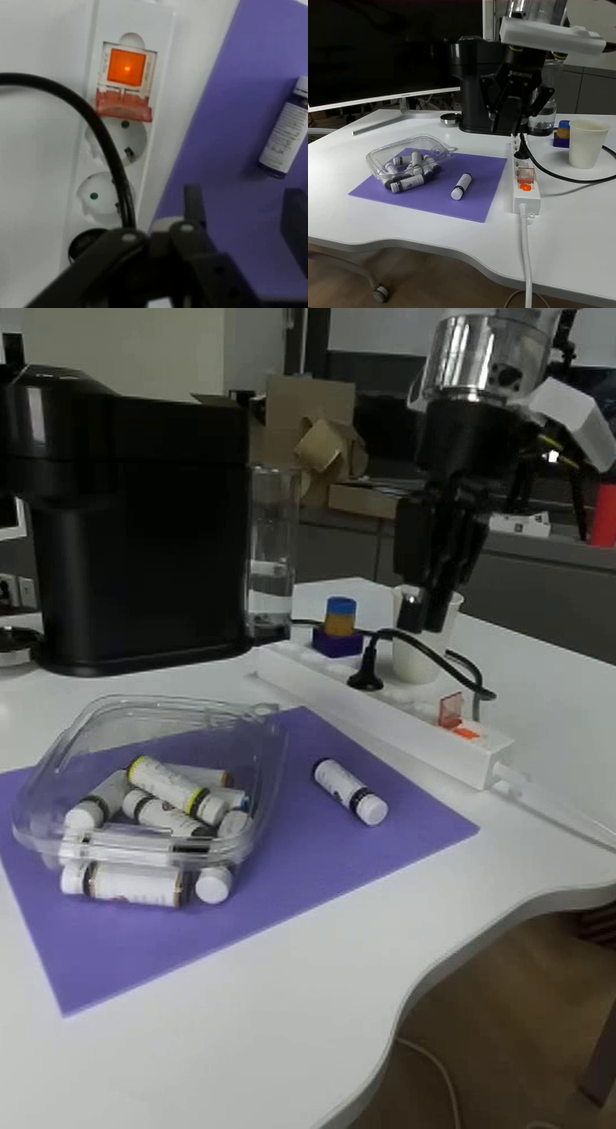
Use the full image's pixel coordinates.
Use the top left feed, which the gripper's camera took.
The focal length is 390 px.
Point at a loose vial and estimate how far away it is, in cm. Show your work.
Location: (290, 134)
Opposite edges: (277, 118), (307, 133)
Size in pixels = √((307 - 277)² + (133 - 118)²) = 34 px
True size ≈ 2.5 cm
Depth = focal length × true size / size in pixels = 390 × 2.5 / 34 = 28.7 cm
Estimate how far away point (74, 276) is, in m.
0.101
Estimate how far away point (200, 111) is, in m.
0.296
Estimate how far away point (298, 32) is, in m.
0.290
